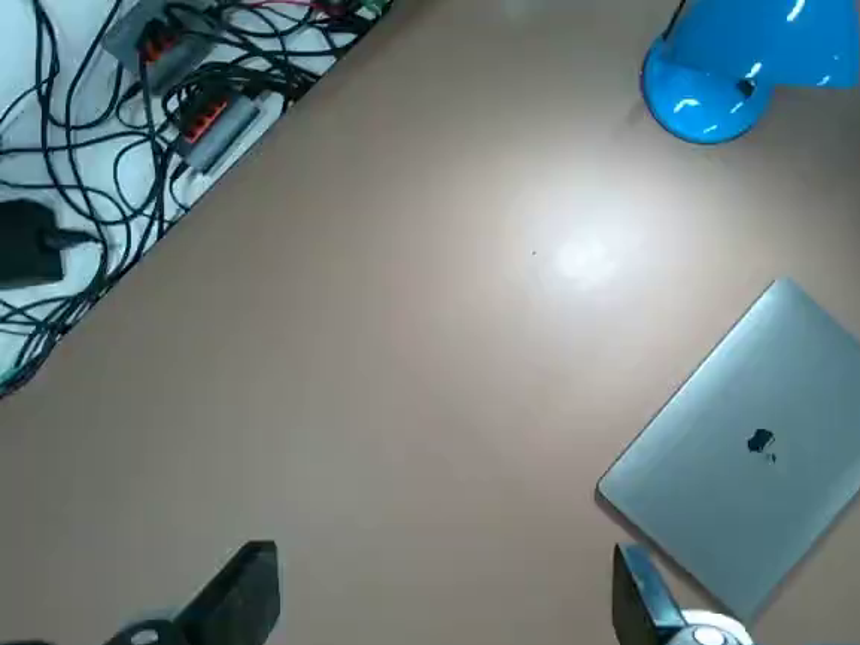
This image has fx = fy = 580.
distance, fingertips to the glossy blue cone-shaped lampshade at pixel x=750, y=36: 12.7 inches
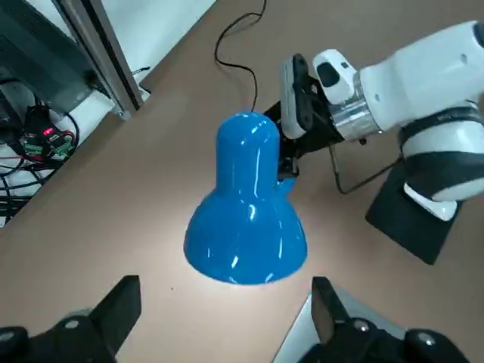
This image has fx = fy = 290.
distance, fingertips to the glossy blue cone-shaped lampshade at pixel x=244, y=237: 3.0 inches
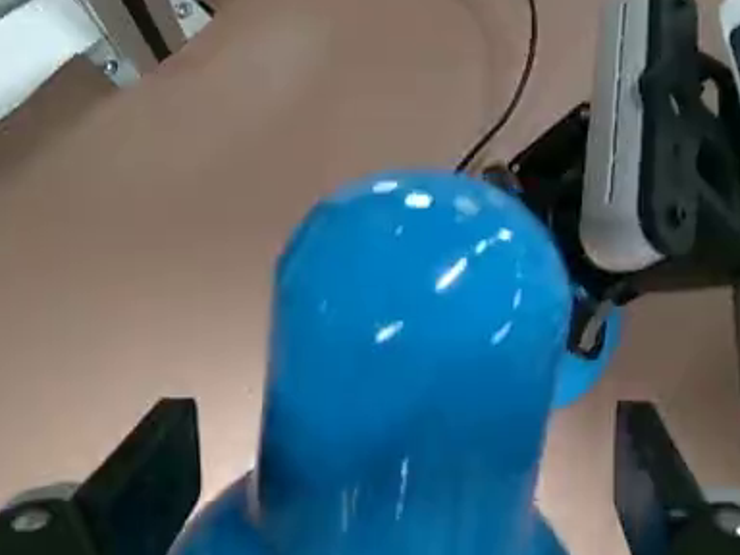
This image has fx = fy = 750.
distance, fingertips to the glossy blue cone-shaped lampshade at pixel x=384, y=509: 1.2 inches
